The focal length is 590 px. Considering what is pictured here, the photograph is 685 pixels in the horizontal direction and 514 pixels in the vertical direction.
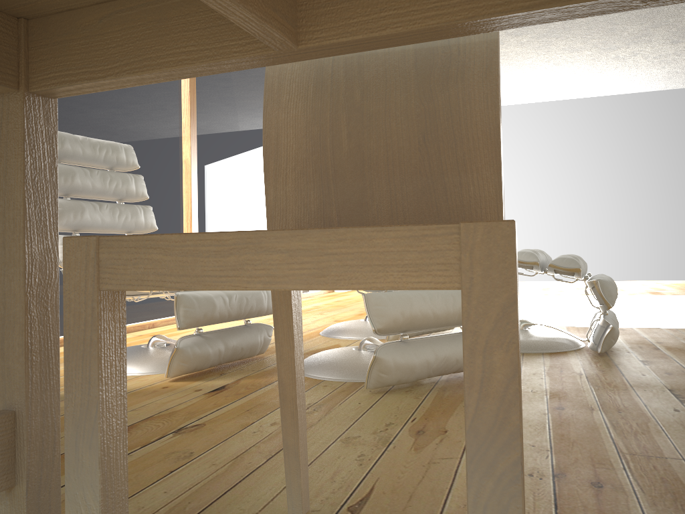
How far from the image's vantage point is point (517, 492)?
42 cm

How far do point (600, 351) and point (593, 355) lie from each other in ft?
0.16

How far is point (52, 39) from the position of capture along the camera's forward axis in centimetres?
73

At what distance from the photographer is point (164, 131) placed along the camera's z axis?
12.5 ft

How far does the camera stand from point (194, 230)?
406cm

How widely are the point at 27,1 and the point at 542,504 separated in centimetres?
104

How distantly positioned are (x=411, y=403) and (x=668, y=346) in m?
1.47

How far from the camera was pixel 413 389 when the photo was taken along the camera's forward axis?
5.97 feet

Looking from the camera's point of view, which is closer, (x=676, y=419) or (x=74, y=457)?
(x=74, y=457)

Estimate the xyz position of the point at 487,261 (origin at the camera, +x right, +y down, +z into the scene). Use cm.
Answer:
(11, 2, 43)

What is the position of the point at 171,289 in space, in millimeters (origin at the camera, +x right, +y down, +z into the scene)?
(-149, 44, 515)

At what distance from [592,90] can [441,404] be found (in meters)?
7.04

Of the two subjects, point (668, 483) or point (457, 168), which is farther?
point (668, 483)

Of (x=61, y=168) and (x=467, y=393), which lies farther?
(x=61, y=168)

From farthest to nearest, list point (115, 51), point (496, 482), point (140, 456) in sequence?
point (140, 456) → point (115, 51) → point (496, 482)

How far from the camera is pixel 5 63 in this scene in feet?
2.36

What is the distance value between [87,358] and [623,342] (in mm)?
2601

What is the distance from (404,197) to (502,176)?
137mm

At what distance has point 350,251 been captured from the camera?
0.47 metres

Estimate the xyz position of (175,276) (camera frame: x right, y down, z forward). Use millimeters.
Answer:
(-145, 33, 514)

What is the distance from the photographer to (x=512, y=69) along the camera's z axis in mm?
6621

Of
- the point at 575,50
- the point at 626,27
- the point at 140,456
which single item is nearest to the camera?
the point at 140,456

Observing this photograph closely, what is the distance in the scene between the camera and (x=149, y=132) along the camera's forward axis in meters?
3.65
